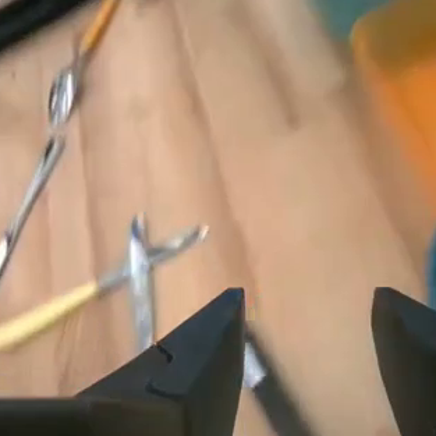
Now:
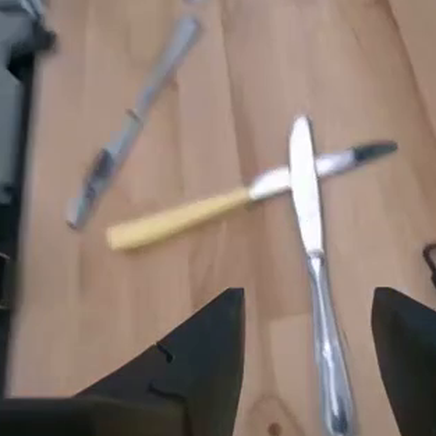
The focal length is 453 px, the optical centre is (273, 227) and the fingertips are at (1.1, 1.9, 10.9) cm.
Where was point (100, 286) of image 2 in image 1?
out of view
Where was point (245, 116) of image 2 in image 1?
[97, 218]
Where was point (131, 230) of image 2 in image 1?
[11, 329]
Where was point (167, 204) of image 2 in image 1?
[38, 302]
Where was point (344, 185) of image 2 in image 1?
[168, 270]
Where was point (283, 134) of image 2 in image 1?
[125, 231]
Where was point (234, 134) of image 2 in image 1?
[89, 235]
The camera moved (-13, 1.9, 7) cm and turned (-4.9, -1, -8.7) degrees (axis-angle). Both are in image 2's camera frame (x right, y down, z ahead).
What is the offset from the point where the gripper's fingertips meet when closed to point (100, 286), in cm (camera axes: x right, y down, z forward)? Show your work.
In image 1: out of view, so can't triangulate
Depth by eye ≈ 33.5 cm
Right of the camera = (x - centre x) · depth / focal length = (100 - 273) · 33.5 / 453 = -12.8 cm
Down from the camera = (y - centre y) · depth / focal length = (286 - 227) · 33.5 / 453 = 4.4 cm
Offset = (right, down, depth) - fingertips = (-12.8, 4.4, 33.5) - (1.1, 1.9, 10.9) = (-13.9, 2.5, 22.6) cm
Between the fingers? no
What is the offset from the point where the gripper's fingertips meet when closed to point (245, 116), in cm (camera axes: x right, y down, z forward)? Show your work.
In image 1: (97, 218)
Lens distortion: small
With the camera's turn undone = (97, 218) rotated by (4.9, 1, 8.7) degrees = (111, 153)
Shift in x = 111 - 245 = -134 px
Pixels from centre = 111 - 273 = -162 px
Depth = (focal length · move right - pixels from centre · move ahead) / shift = (453 · (-13) - (-162) · 7) / (-134) = (-5889 - (-1134)) / (-134) = -4755 / (-134) = 35.5 cm
Right of the camera = (x - centre x) · depth / focal length = (245 - 273) · 35.5 / 453 = -2.2 cm
Down from the camera = (y - centre y) · depth / focal length = (116 - 227) · 35.5 / 453 = -8.7 cm
Offset = (right, down, depth) - fingertips = (-2.2, -8.7, 35.5) - (1.1, 1.9, 10.9) = (-3.3, -10.6, 24.6) cm
Between the fingers? no
